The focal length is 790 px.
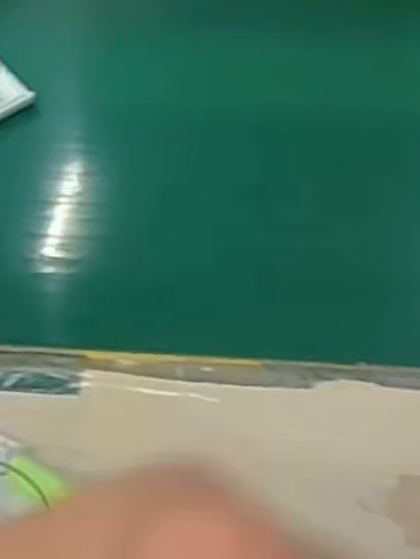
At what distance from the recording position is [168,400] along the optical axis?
0.381m

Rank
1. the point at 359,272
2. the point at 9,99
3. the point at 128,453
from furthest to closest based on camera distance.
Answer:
the point at 359,272
the point at 9,99
the point at 128,453

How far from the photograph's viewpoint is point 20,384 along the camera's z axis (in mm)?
395

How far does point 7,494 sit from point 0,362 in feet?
0.267

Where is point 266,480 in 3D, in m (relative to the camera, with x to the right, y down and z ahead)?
(0.025, 0.086, 0.349)

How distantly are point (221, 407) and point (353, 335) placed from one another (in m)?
0.245

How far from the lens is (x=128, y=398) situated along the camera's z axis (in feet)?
1.258

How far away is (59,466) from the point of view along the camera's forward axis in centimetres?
36.3

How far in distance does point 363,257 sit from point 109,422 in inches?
11.27

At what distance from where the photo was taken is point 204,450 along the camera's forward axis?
1.178 feet

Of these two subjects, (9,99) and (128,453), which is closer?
(128,453)

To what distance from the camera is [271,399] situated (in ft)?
1.241

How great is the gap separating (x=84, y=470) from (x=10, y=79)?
0.284 metres

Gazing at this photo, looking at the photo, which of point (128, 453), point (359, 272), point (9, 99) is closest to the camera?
point (128, 453)

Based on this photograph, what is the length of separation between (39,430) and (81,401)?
0.074 feet

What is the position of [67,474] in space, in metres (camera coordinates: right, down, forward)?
(-0.060, 0.083, 0.357)

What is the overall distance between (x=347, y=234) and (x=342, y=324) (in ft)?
0.226

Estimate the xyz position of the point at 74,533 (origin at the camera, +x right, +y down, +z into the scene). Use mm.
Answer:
(-16, 31, 102)

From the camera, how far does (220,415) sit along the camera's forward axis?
14.64 inches

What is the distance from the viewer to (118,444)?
0.366 metres

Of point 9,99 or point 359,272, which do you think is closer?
point 9,99

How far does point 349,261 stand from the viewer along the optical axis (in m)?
0.602
